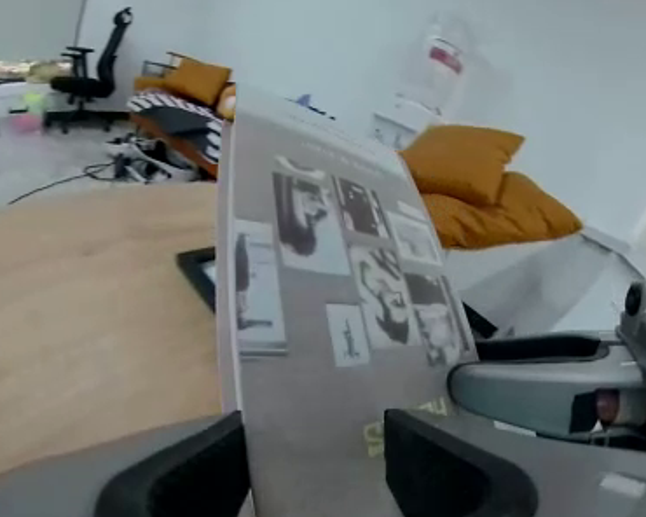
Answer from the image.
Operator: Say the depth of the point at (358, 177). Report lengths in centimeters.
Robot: approx. 15.3 cm
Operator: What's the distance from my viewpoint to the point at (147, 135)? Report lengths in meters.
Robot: approx. 1.831 m
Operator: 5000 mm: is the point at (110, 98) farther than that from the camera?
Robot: no
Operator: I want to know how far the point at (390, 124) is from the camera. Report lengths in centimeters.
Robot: approx. 116.7 cm
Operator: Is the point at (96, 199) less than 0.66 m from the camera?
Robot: yes
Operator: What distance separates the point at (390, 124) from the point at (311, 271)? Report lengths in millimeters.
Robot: approx. 1260 mm
